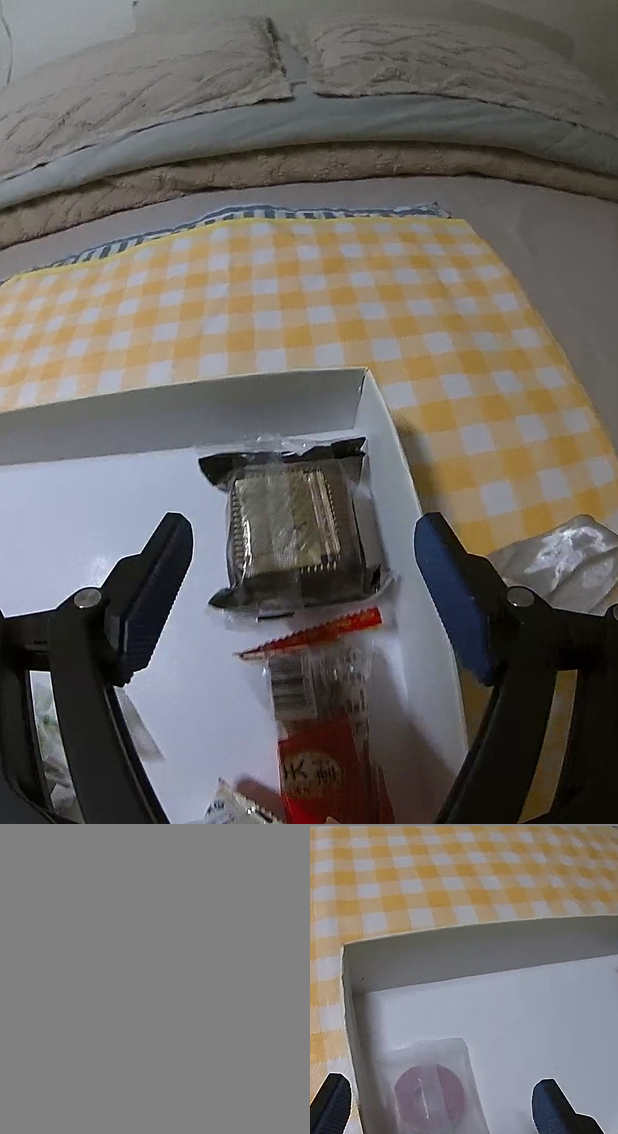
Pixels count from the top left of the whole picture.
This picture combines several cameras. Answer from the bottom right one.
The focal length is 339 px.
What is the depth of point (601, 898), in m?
0.30
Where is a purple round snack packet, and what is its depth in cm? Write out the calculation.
Position in the image: (435, 1099)
Opposite edges: (392, 1114), (477, 1091)
Apparent span = √((477 - 392)² + (1114 - 1091)²) = 88 px
True span ≈ 4.8 cm
Distance from the camera = focal length × true span / apparent span = 339 × 4.8 / 88 = 18.5 cm
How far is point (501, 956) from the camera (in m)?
0.22
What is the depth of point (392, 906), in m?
0.26
